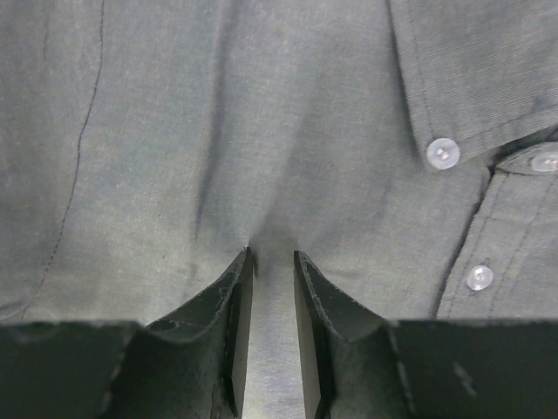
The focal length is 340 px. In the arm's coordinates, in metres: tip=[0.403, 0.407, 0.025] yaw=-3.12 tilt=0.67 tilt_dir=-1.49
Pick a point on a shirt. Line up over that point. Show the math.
Shirt: pixel (177, 134)
Going straight down, the gripper lands at: (273, 255)
Error right in the image ≈ -0.040 m
Error up in the image ≈ 0.053 m
Image right, in the arm's axes = (cos(yaw), sin(yaw)) = (cos(-3.12), sin(-3.12)) = (-1.000, -0.022)
Image up, in the arm's axes = (-sin(yaw), cos(yaw)) = (0.022, -1.000)
Move = error right × image right + error up × image up = -0.040 × (-1.000, -0.022) + 0.053 × (0.022, -1.000) = (0.041, -0.052) m
New position = tip + move = (0.403, 0.407) + (0.041, -0.052) = (0.444, 0.355) m
Distance to move = √(0.041² + (-0.052)²) = 0.066 m
Lined up already (within 0.02 m)? 0.066 ≥ 0.02, so no
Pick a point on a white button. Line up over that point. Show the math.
White button: pixel (442, 153)
Going straight down, the gripper lands at: (273, 255)
Error right in the image ≈ 0.067 m
Error up in the image ≈ 0.045 m
Image right, in the arm's axes = (cos(yaw), sin(yaw)) = (cos(-3.12), sin(-3.12)) = (-1.000, -0.022)
Image up, in the arm's axes = (-sin(yaw), cos(yaw)) = (0.022, -1.000)
Move = error right × image right + error up × image up = 0.067 × (-1.000, -0.022) + 0.045 × (0.022, -1.000) = (-0.066, -0.046) m
New position = tip + move = (0.403, 0.407) + (-0.066, -0.046) = (0.337, 0.361) m
Distance to move = √((-0.066)² + (-0.046)²) = 0.080 m
Lined up already (within 0.02 m)? 0.080 ≥ 0.02, so no
